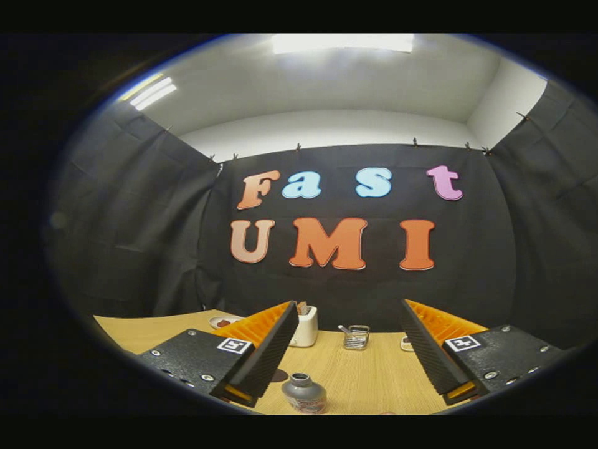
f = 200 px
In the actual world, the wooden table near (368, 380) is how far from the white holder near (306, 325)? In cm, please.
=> 32.9 centimetres.
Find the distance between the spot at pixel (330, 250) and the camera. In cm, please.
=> 93.2 centimetres.
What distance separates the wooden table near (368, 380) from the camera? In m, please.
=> 0.374 metres.
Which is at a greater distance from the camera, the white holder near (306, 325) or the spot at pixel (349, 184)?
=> The spot at pixel (349, 184).
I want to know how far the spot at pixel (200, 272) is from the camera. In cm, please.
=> 110.8 centimetres.
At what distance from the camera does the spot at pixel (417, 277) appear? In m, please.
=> 0.756 metres.
